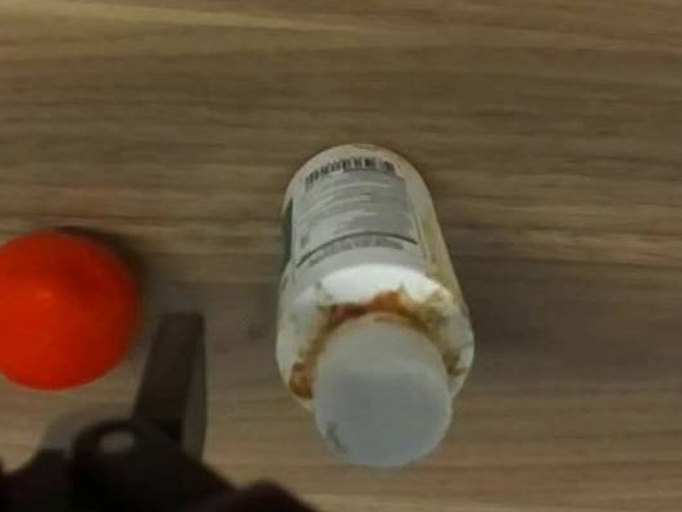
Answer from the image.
the bottle, width roughly 0.040 m
For this image, determine the depth of the plushie. roughly 0.232 m
Find the real distance, not the image one, between the bottle near (358, 225) and the plushie near (50, 309). roughly 0.081 m
